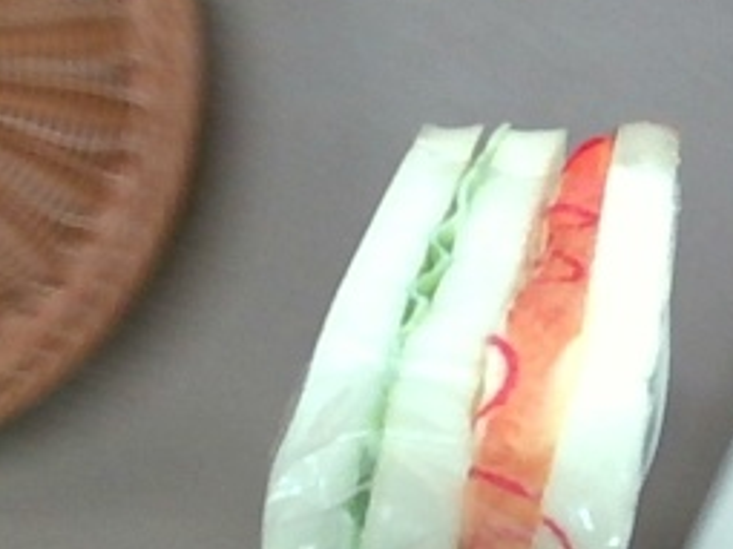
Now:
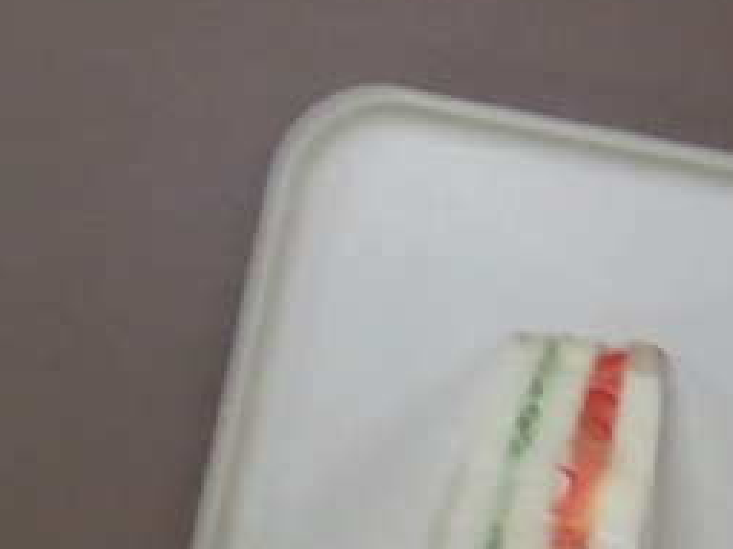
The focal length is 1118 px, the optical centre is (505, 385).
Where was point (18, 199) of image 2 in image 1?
hidden
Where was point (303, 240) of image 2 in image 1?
out of view
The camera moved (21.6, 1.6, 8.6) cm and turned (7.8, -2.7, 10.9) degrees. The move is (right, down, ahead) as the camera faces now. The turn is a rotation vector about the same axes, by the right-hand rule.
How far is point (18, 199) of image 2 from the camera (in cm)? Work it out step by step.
Same point in image 1: hidden, so can't triangulate
Estimated depth ≈ 36.0 cm
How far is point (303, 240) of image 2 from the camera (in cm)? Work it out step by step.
Same point in image 1: out of view, so can't triangulate
Estimated depth ≈ 34.8 cm
